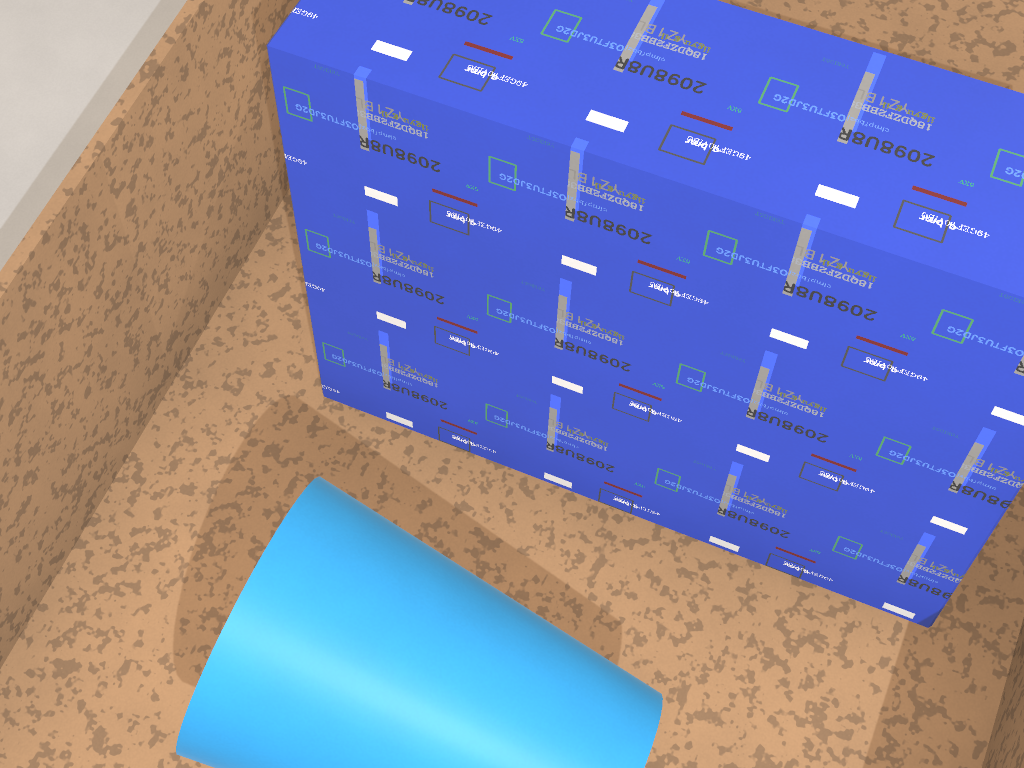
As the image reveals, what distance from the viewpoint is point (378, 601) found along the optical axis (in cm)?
36.6

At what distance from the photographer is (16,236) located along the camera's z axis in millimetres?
539

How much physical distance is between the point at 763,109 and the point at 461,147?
74 millimetres

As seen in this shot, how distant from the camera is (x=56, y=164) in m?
0.55

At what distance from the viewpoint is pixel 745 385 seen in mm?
392

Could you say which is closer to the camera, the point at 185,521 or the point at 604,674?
the point at 604,674

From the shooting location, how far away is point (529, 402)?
1.457ft

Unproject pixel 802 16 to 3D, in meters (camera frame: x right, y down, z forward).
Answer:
(0.097, -0.123, 0.488)

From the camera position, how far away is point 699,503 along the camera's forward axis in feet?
1.48

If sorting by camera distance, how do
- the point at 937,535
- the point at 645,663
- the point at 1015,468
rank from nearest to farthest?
1. the point at 1015,468
2. the point at 937,535
3. the point at 645,663

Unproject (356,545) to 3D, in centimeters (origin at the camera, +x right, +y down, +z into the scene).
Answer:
(-4.0, 4.1, 37.4)

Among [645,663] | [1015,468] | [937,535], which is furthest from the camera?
[645,663]

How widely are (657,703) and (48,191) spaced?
311 mm

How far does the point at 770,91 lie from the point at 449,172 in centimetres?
8.2

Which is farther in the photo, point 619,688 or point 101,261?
point 101,261

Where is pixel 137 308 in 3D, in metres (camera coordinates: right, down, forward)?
(-0.118, -0.024, 0.462)

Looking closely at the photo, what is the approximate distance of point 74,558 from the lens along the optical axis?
1.563 feet

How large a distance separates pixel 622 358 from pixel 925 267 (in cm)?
10.1

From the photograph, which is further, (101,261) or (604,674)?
(101,261)

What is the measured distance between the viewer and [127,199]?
0.43 m

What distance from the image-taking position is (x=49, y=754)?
0.45 metres

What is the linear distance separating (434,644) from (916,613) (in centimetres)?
16.7

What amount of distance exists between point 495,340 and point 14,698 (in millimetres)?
189
